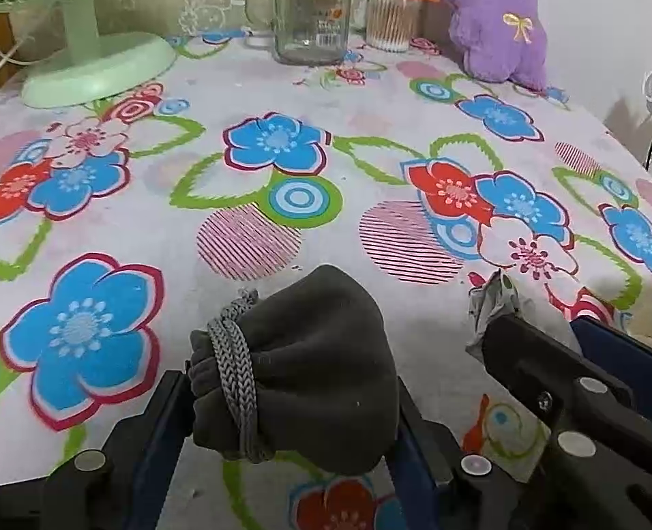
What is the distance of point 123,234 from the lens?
0.695 feet

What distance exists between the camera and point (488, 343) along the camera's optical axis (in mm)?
117

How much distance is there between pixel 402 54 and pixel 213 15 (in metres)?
0.242

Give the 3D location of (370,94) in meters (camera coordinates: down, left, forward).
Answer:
(-0.153, -0.043, 0.356)

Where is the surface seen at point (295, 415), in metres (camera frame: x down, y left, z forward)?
(0.035, 0.007, 0.093)

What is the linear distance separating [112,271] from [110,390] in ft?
0.224

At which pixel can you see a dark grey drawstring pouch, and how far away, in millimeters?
[309,370], 99 millimeters

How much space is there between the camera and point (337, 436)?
0.093 metres

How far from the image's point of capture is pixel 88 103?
322 millimetres

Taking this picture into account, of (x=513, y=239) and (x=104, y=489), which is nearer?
(x=104, y=489)

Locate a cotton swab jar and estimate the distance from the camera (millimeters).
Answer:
(391, 15), 425 millimeters

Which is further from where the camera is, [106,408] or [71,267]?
[71,267]

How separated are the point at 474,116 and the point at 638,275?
20.1cm

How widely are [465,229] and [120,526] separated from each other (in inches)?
8.98

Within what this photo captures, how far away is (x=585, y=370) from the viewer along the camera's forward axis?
0.084m

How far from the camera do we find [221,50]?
0.418 meters

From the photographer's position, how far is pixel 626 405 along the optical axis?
0.228 ft

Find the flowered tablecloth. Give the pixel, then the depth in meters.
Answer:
[139,219], 0.221 meters

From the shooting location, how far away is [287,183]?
0.254m

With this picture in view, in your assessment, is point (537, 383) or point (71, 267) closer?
point (537, 383)
